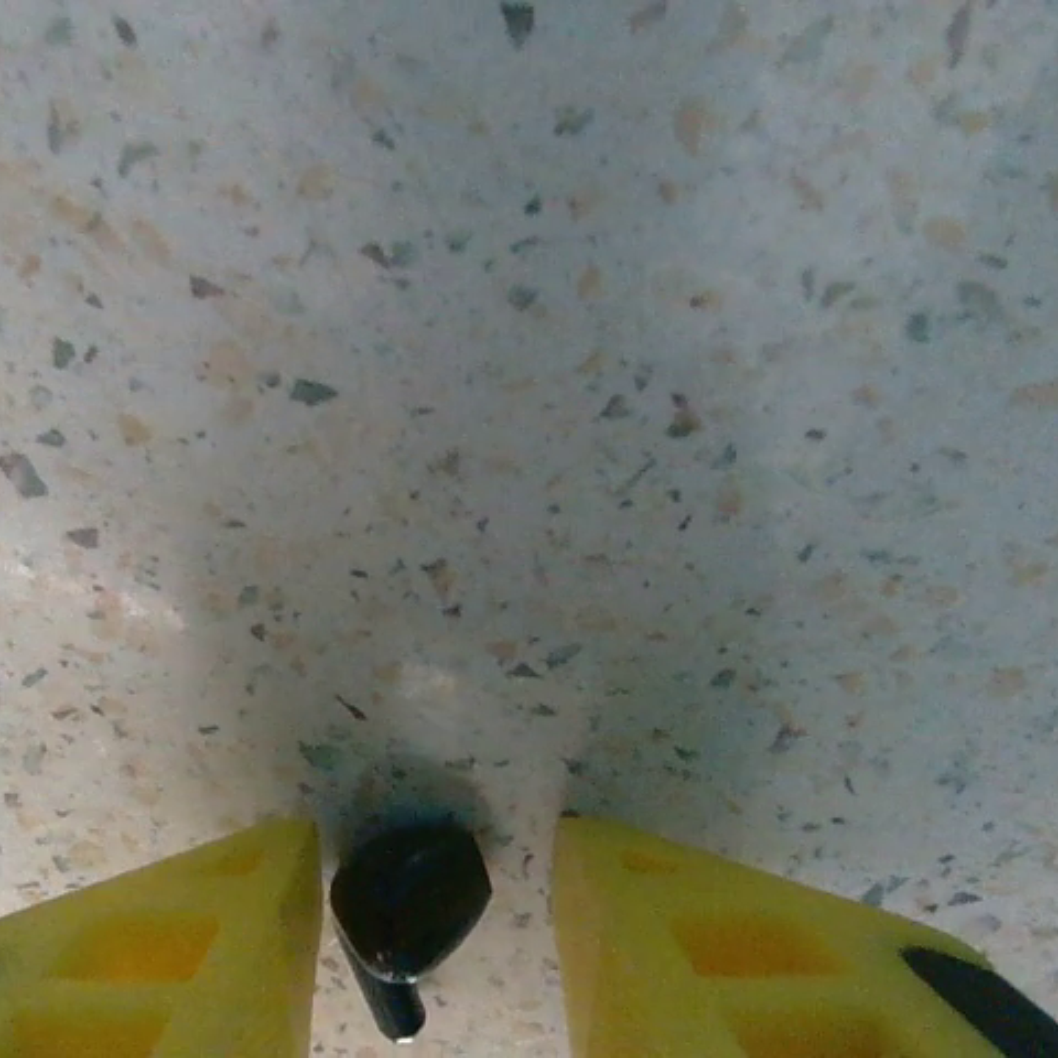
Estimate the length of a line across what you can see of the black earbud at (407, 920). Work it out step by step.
Real size ~ 1.5 cm
Edge pixels: (333, 880), (457, 947)
Size in the image = sqrt((457 - 333)**2 + (947 - 880)**2) = 141 px
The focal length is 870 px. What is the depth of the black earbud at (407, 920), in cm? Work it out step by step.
Distance from the camera = focal length * real size / size in the image = 870 * 1.5 / 141 = 9.3 cm
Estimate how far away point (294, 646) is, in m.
0.08
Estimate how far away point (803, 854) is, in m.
0.09
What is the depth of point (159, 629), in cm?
8.4
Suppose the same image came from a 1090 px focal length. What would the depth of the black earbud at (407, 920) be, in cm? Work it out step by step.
Distance from the camera = focal length * real size / size in the image = 1090 * 1.5 / 141 = 11.6 cm
